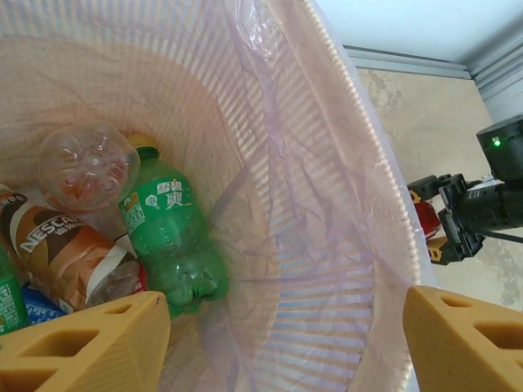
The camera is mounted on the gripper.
Query: If a detector's box for the brown Nescafe bottle near (62, 254) landed squarely on the green bottle near (168, 232), is the box displaced to the left or right of where it belongs?
Result: right
Query: To bring the brown Nescafe bottle near (62, 254) to the middle of the view, should the image content be dragged left or right?
Result: right
